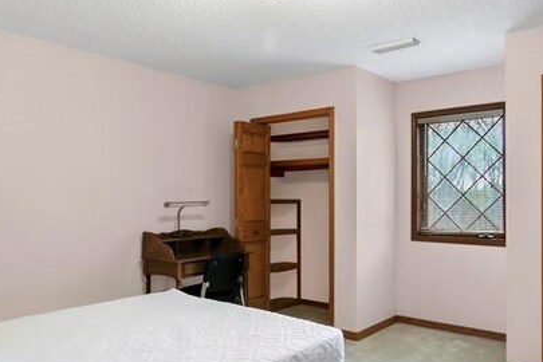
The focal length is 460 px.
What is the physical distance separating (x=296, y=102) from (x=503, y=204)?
6.65ft

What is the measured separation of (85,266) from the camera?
3.50 m

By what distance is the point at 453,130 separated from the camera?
175 inches

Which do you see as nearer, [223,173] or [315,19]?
[315,19]

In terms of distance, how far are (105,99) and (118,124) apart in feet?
0.70

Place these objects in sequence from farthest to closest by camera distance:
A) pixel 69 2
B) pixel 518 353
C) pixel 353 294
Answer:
pixel 353 294
pixel 518 353
pixel 69 2

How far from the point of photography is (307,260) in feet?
17.2

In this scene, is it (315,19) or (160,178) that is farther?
(160,178)

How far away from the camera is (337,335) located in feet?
7.57

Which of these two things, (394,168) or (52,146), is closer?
(52,146)

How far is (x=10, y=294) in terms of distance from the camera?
3.05m

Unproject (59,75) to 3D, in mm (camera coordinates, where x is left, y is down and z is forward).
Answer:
(1572, -775, 3402)

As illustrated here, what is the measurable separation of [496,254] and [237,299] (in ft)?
7.47

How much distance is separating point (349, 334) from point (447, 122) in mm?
2167

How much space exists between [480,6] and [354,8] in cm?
74

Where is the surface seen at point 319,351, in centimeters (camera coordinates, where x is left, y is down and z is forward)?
(-22, 81, 215)

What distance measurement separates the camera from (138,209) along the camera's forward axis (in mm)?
3890

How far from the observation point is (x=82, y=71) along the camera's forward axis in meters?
3.54

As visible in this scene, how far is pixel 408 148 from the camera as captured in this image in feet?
15.1

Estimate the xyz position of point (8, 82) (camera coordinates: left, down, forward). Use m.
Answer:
(1.80, -0.67, 3.12)

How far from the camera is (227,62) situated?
154 inches

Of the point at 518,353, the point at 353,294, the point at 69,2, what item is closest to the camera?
the point at 69,2

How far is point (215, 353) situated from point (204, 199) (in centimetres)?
262
